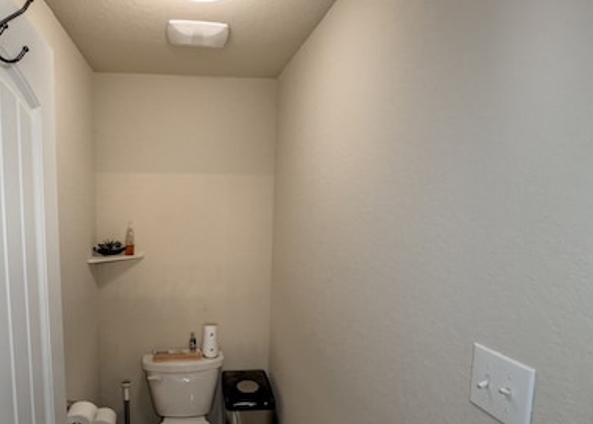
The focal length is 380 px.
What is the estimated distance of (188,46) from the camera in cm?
178

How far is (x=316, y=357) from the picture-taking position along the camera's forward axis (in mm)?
1512

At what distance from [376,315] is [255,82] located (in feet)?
5.35

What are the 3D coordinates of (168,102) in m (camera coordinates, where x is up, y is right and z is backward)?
(0.61, -0.75, -2.15)

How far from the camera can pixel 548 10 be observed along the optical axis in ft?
2.37

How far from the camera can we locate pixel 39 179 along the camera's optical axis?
82 centimetres

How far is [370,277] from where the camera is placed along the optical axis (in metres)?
1.16

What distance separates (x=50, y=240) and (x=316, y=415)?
120 centimetres

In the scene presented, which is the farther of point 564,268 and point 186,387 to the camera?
point 186,387

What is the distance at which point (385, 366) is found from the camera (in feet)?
3.42

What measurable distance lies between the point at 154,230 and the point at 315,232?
1034 mm

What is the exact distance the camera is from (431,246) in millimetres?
929

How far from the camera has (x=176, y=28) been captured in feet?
5.21

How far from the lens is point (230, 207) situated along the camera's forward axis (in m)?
2.24

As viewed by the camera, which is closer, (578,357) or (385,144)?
(578,357)

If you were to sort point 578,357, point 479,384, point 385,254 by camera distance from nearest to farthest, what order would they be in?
1. point 578,357
2. point 479,384
3. point 385,254

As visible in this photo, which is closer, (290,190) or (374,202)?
(374,202)

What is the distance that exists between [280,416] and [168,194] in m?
1.41

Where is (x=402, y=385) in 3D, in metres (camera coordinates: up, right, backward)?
(-0.44, 0.26, -0.97)

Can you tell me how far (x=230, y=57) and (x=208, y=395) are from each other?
1785mm

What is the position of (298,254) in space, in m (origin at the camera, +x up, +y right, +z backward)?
(-0.21, -0.01, -1.81)

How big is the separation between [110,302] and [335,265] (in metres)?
1.42

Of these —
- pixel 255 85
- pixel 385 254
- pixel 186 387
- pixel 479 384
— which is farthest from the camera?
pixel 255 85
